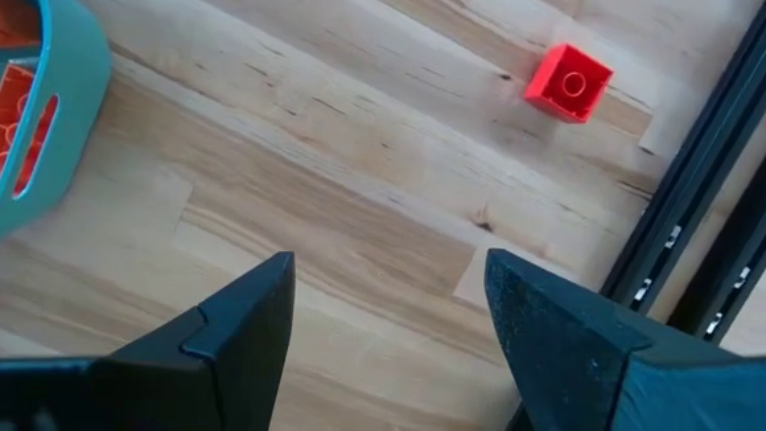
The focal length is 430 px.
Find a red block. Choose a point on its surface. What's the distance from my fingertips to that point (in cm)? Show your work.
Where the fingertips would meet: pixel (395, 267), depth ≈ 10.9 cm
Red block: pixel (564, 91), depth ≈ 23.8 cm
Ahead = object depth − fingertip depth = 23.8 − 10.9 = 12.9 cm
Right of the fingertips ≈ 10.7 cm
Down from the fingertips ≈ -7.6 cm
Straight-line distance = √(ahead² + right² + down²) = √(12.9² + 10.7² + (-7.6)²) = 18.4 cm
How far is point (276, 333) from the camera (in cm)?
8.8
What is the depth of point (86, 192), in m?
0.244
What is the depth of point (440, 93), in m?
0.254
